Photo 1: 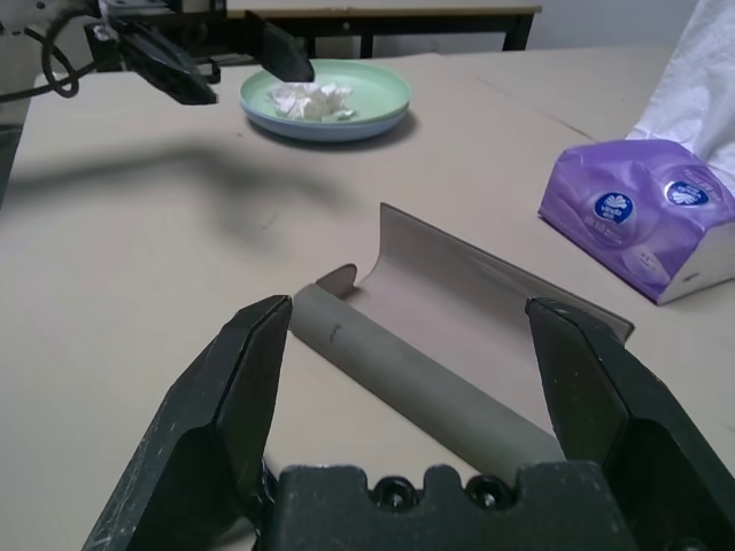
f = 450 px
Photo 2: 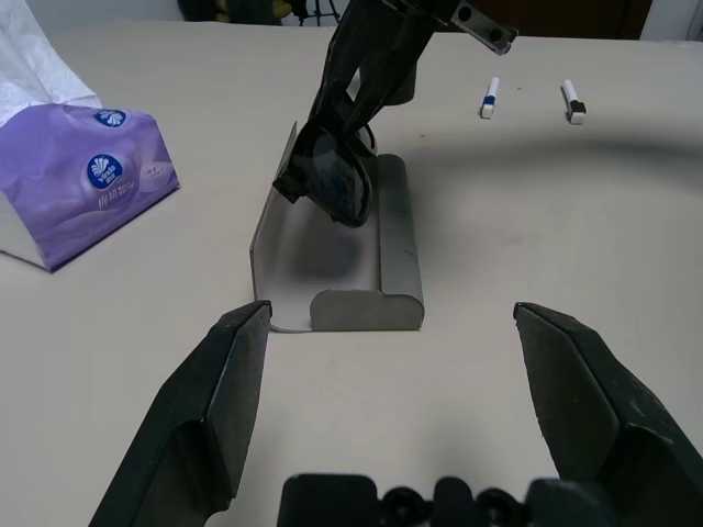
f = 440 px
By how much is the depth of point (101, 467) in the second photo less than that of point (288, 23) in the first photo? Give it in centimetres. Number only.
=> 94.4
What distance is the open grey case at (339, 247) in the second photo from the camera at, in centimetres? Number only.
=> 25.8
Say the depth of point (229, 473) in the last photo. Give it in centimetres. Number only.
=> 8.2
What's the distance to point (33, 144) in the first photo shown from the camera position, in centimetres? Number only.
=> 41.4
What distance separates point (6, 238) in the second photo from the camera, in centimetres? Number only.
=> 28.2
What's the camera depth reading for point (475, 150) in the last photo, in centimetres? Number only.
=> 37.8
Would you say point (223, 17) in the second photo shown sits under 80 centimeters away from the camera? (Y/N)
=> N.
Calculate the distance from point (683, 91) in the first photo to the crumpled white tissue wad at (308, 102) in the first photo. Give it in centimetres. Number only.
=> 31.1
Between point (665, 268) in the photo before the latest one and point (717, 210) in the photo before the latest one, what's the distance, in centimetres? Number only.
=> 4.5
